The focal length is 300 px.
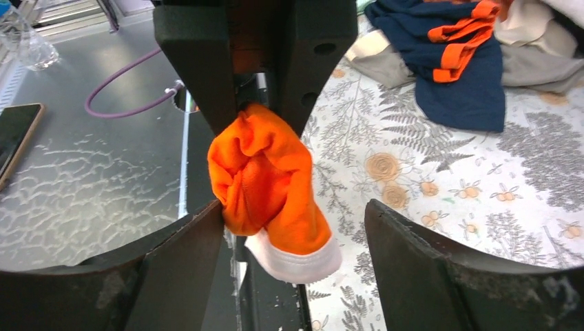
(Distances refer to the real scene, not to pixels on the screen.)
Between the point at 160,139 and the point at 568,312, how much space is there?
1.493 feet

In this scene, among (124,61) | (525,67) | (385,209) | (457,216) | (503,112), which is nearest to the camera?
(385,209)

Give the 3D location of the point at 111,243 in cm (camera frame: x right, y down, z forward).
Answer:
(-21.9, 8.8, 35.3)

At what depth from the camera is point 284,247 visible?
148mm

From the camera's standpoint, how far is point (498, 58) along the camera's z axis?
36.5 centimetres

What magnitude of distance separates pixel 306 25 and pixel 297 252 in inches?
3.98

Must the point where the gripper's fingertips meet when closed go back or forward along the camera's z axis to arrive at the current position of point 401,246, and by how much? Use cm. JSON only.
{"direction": "back", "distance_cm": 5.2}

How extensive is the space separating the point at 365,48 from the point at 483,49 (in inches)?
6.15

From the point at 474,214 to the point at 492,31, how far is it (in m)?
0.244

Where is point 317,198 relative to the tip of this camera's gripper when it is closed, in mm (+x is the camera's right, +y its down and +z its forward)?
(27, 16, 198)

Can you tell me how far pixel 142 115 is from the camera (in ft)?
1.515

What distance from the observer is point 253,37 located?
0.400 ft

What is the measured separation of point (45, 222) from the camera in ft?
1.262

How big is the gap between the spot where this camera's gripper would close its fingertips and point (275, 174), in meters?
0.018

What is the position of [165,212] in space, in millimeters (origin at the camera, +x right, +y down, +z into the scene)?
(-158, 53, 363)

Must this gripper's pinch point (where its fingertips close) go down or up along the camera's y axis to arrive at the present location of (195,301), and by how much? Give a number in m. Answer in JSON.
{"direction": "down", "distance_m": 0.030}

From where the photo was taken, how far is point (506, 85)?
0.389m

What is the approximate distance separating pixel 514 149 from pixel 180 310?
38.8cm

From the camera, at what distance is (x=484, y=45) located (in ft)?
1.227

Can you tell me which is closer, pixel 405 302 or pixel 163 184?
pixel 405 302

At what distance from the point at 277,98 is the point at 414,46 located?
1.074ft

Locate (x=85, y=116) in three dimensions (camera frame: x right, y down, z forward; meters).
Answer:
(-0.342, -0.085, 0.482)

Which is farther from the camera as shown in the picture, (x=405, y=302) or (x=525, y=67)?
(x=525, y=67)

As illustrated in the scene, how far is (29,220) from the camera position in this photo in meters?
0.390

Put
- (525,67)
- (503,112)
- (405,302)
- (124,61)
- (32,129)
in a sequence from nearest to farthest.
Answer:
(405,302) → (503,112) → (525,67) → (32,129) → (124,61)

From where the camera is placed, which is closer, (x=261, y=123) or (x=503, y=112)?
(x=261, y=123)

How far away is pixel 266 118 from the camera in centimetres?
13.4
